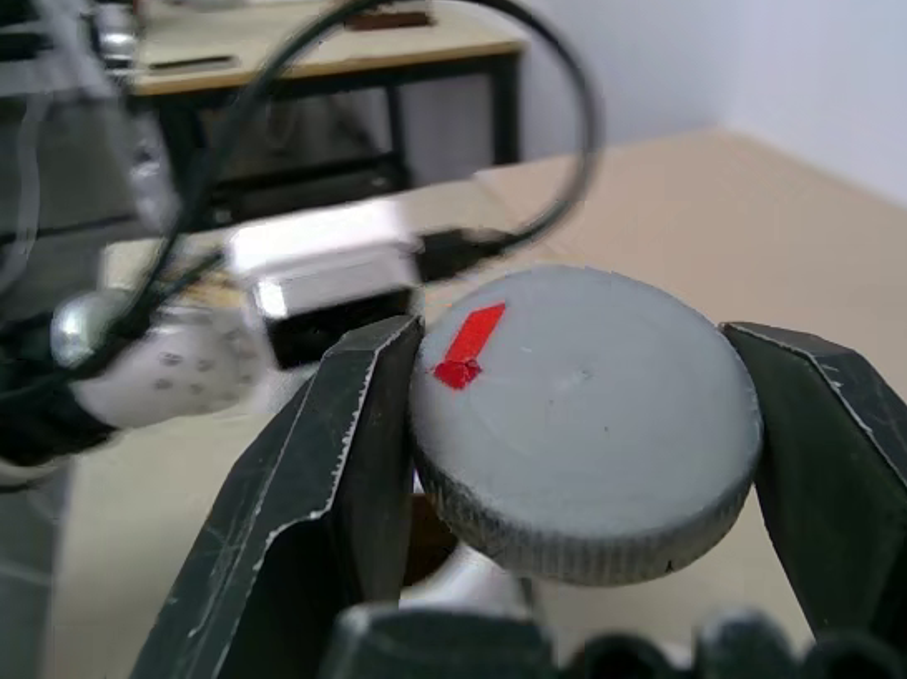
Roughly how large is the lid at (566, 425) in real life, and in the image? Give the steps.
Actual size ≈ 4.4 cm
Endpoints: (412, 425), (761, 425)
Size in pixels = 761 − 412 = 349 px
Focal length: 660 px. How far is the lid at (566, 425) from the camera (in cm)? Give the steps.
Distance = focal length × actual size ÷ size in pixels = 660 × 4.4 ÷ 349 = 8.3 cm
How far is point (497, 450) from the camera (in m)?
0.08
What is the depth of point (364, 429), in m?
0.07
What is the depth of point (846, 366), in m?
0.07
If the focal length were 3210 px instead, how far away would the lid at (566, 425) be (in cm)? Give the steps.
Distance = focal length × actual size ÷ size in pixels = 3210 × 4.4 ÷ 349 = 40.5 cm
